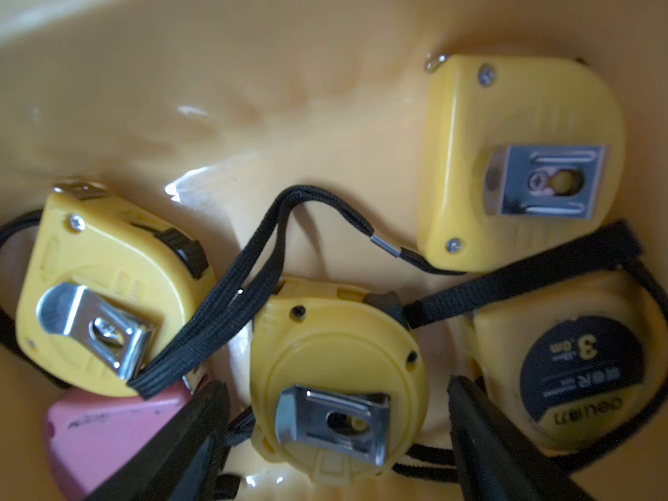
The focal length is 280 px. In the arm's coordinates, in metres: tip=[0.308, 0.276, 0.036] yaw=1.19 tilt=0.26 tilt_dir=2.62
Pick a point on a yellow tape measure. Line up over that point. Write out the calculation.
Yellow tape measure: at (330, 338)
Where the gripper would land: (337, 403)
Offset right in the picture: about -0.003 m
Offset up in the picture: about 0.026 m
Picture right, in the arm's axes = (cos(yaw), sin(yaw)) = (cos(1.19), sin(1.19)) = (0.372, 0.928)
Picture up, in the arm's axes = (-sin(yaw), cos(yaw)) = (-0.928, 0.372)
Move = offset right * picture right + offset up * picture up = -0.003 * (0.372, 0.928) + 0.026 * (-0.928, 0.372) = (-0.025, 0.007) m
Target = tip + move = (0.308, 0.276) + (-0.025, 0.007) = (0.283, 0.283) m
Length of the move = sqrt((-0.025)^2 + 0.007^2) = 0.026 m
Lined up to begin with (within 0.02 m)? 0.026 >= 0.02, so no
